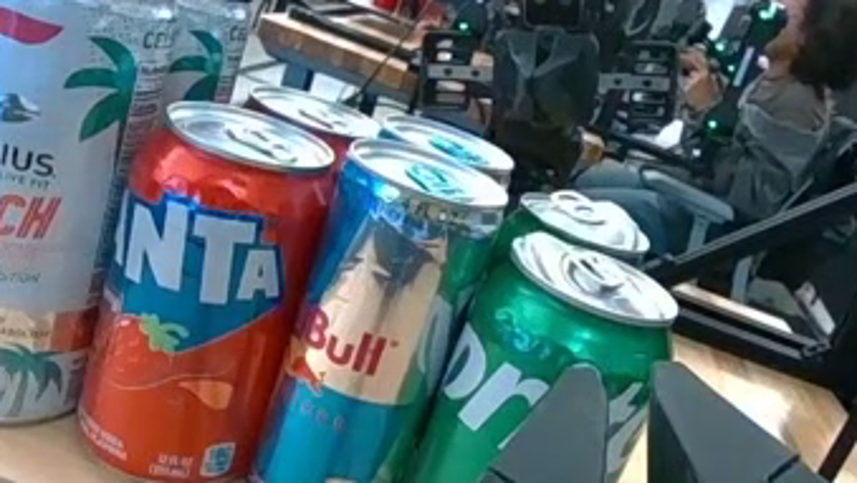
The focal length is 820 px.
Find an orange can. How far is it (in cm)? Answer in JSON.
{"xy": [221, 218], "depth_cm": 23.7}
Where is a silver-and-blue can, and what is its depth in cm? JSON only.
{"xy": [413, 223], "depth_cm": 24.6}
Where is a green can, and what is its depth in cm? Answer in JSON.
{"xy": [570, 309], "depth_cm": 25.5}
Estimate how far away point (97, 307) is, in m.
0.285
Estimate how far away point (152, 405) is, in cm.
26.2
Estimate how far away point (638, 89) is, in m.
0.590
